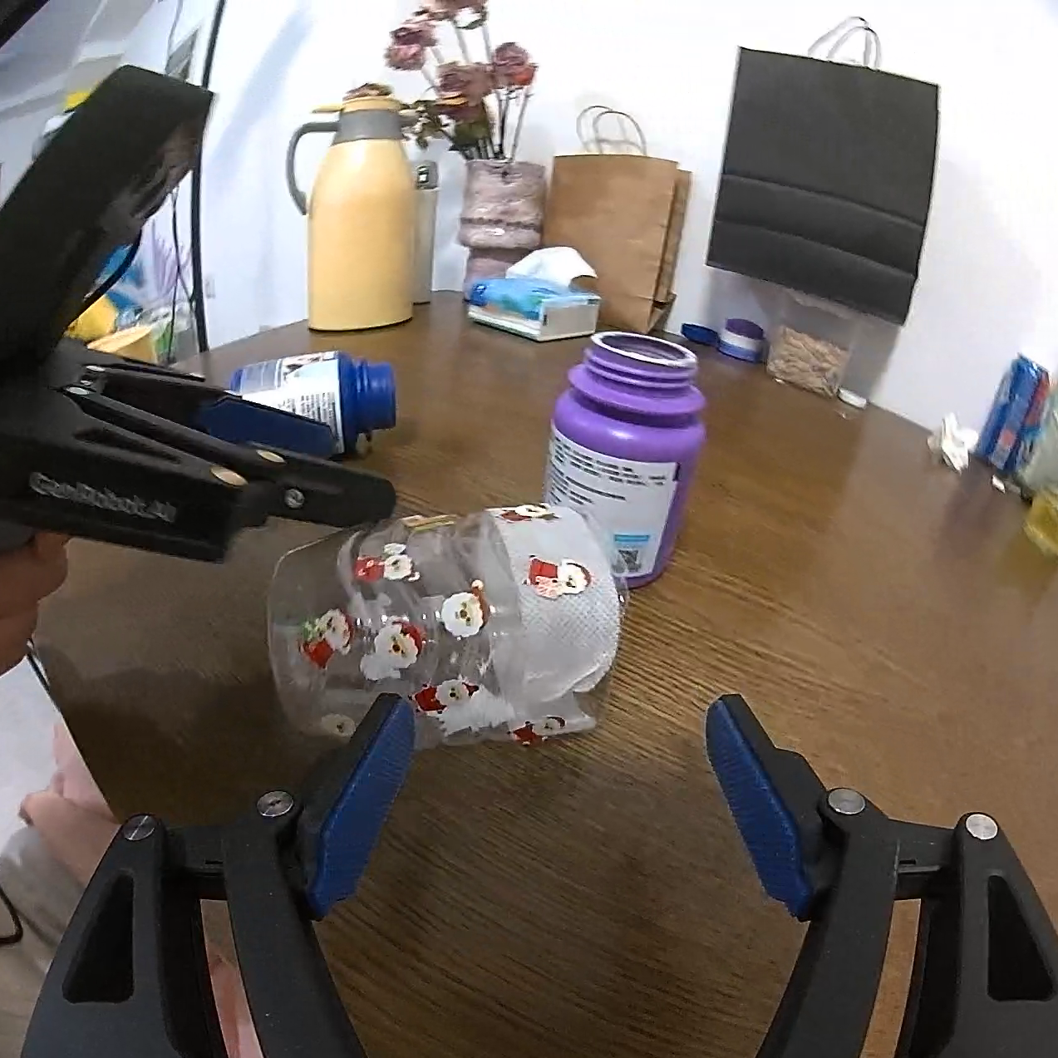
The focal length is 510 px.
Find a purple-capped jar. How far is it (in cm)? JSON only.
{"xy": [626, 436], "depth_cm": 17.8}
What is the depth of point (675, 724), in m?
0.170
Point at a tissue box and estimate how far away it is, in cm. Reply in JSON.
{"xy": [538, 309], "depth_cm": 52.0}
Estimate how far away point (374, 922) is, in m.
0.105
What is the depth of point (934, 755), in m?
0.162
